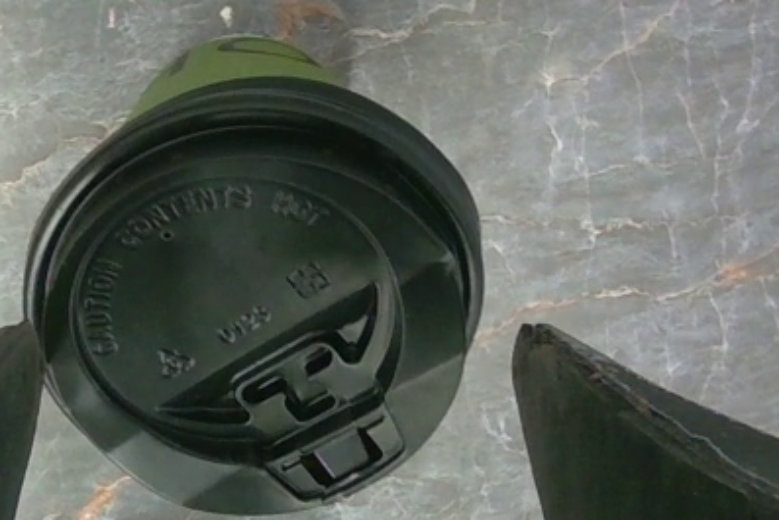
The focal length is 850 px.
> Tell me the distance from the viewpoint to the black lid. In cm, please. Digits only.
15.1
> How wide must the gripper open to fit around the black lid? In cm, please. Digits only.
8.4
